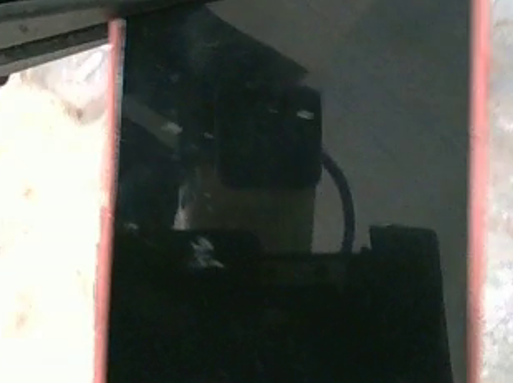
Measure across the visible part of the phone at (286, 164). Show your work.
Real span ~ 7.1 cm
Edges: (109, 158), (481, 171)
Span in the image = sqrt((481 - 109)**2 + (171 - 158)**2) = 372 px
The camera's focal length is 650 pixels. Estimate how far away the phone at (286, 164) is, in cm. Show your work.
Depth = focal length * real span / span in the image = 650 * 7.1 / 372 = 12.4 cm
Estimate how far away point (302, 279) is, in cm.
12.3
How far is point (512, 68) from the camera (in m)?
0.307
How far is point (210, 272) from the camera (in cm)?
12.3
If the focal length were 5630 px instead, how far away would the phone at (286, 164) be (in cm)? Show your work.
Depth = focal length * real span / span in the image = 5630 * 7.1 / 372 = 107.5 cm
